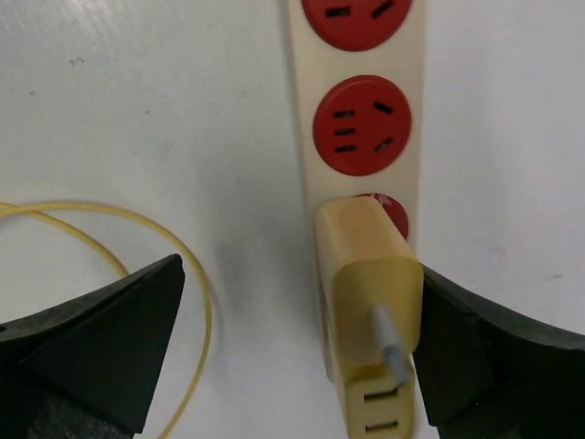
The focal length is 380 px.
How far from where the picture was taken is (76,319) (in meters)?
0.085

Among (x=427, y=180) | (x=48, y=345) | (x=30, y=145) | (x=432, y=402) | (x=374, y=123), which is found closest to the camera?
(x=48, y=345)

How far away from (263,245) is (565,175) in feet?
0.524

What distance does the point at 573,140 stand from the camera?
0.588 ft

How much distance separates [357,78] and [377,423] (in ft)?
0.405

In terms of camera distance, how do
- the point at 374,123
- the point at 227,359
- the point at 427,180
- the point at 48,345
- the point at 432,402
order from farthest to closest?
the point at 227,359
the point at 427,180
the point at 374,123
the point at 432,402
the point at 48,345

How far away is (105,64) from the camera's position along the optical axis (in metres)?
0.143

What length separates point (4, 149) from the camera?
0.502 feet

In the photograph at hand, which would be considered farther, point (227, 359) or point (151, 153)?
point (227, 359)

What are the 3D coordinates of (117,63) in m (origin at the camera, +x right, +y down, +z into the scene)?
(-0.067, -0.060, 0.143)

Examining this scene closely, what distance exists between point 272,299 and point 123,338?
107 millimetres

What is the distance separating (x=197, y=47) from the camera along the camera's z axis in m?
0.143

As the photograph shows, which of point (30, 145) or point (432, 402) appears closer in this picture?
point (432, 402)

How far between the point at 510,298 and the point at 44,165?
25.6 cm

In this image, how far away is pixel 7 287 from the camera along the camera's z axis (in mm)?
182

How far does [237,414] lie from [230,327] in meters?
0.075

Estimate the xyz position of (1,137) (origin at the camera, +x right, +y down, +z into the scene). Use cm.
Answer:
(-11.6, -3.3, 15.1)

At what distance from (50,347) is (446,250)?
0.183 meters

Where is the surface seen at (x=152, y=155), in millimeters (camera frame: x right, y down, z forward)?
(-60, -27, 160)

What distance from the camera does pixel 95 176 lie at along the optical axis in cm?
16.2

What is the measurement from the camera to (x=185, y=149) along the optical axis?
0.161 metres

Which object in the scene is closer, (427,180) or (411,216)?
(411,216)

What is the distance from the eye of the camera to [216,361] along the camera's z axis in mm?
218
